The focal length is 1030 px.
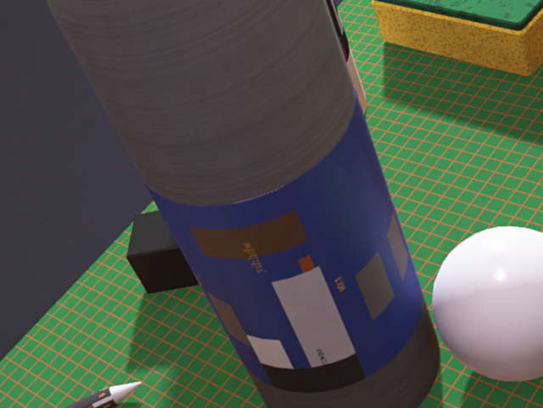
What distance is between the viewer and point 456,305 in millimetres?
428

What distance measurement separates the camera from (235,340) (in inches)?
17.22

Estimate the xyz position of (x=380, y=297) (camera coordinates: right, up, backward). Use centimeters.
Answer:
(4.4, -3.8, -41.5)

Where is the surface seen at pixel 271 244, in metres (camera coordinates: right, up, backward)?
(0.000, -0.015, -0.375)

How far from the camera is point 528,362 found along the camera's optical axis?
0.42 meters

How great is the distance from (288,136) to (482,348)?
0.14 metres

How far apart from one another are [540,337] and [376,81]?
262 millimetres

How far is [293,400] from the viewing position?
1.467 feet

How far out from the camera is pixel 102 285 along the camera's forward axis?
1.927 ft

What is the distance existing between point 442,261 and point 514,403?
93 mm

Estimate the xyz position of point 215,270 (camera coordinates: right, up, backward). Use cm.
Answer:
(-2.2, -2.6, -39.4)

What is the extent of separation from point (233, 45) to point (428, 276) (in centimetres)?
23.2

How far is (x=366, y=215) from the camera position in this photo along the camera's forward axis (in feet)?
1.29

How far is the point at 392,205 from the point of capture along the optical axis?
42.1 cm

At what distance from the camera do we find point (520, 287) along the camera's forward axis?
0.42m

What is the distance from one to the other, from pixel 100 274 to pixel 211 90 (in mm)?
289

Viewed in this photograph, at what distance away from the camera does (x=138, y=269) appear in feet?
1.82
